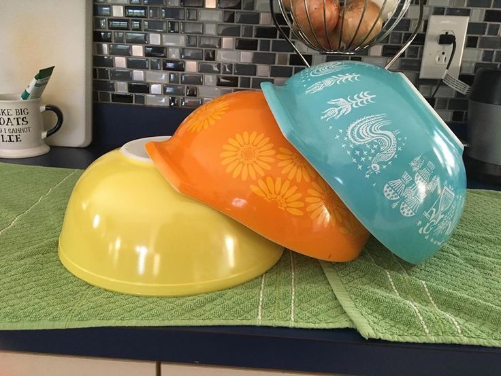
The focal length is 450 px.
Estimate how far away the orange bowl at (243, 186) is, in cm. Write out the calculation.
Opposite edges: (215, 98), (340, 262)
Actual span ≈ 23.3 cm
Apparent span = √((340 − 215)² + (262 − 98)²) = 206 px
Distance from the camera = focal length × actual span ÷ apparent span = 450 × 23.3 ÷ 206 = 50.9 cm
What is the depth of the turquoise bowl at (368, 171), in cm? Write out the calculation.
Opposite edges: (267, 81), (426, 260)
Actual span ≈ 26.0 cm
Apparent span = √((426 − 267)² + (260 − 81)²) = 239 px
Distance from the camera = focal length × actual span ÷ apparent span = 450 × 26.0 ÷ 239 = 49.0 cm
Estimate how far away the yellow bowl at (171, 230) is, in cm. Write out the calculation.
Opposite edges: (58, 246), (282, 248)
Actual span ≈ 25.1 cm
Apparent span = √((282 − 58)² + (248 − 246)²) = 224 px
Distance from the camera = focal length × actual span ÷ apparent span = 450 × 25.1 ÷ 224 = 50.4 cm
